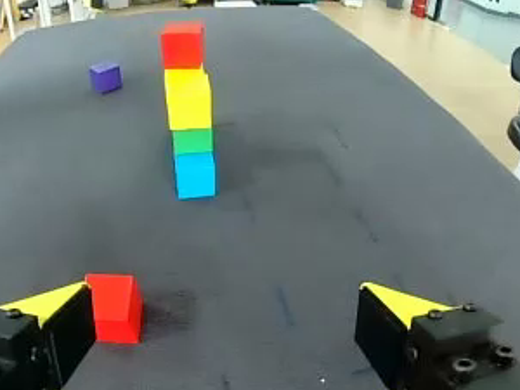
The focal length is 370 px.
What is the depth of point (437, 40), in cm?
333.0
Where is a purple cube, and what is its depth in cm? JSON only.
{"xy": [106, 77], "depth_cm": 42.7}
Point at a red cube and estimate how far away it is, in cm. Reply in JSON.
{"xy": [117, 302], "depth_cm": 18.0}
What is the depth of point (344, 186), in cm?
30.7
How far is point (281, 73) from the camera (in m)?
0.489
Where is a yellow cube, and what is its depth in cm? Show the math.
Pixel: (186, 85)
Edge pixels: (167, 100), (210, 97)
Size in pixels = √((210 − 167)² + (100 − 97)²) = 43 px
Real size ≈ 3.0 cm
Depth = focal length × real size / size in pixels = 370 × 3.0 / 43 = 25.8 cm
